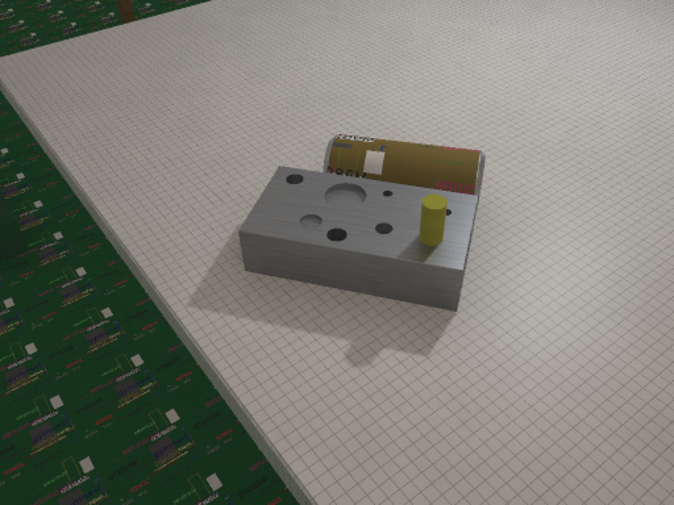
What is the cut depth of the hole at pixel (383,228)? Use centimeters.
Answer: 0.8 cm
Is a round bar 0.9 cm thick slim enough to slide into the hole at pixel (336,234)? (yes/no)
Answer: Yes
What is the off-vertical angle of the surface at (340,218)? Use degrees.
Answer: 90°
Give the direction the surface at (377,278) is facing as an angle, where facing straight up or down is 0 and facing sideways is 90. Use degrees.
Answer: 90°
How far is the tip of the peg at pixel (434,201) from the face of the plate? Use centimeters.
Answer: 3.3 cm
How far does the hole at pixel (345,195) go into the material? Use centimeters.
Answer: 0.4 cm
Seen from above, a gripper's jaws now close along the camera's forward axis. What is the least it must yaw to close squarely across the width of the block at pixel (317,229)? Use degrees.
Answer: 16°
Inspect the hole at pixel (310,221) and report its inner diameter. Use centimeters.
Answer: 1.7 cm
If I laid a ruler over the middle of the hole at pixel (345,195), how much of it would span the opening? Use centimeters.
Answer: 3.3 cm
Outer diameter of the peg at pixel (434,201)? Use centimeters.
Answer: 1.8 cm
